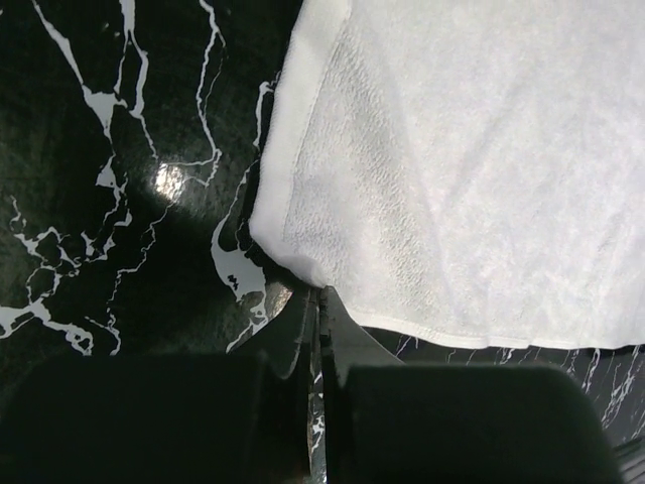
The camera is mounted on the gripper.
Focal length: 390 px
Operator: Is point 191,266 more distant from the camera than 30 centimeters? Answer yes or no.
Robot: no
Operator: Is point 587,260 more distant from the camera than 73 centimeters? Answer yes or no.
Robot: no
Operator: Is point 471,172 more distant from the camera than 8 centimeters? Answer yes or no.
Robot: yes
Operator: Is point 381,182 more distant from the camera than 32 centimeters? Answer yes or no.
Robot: no
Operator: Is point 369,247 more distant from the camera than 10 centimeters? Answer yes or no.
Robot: yes
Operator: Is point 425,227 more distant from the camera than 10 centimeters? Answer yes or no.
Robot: yes
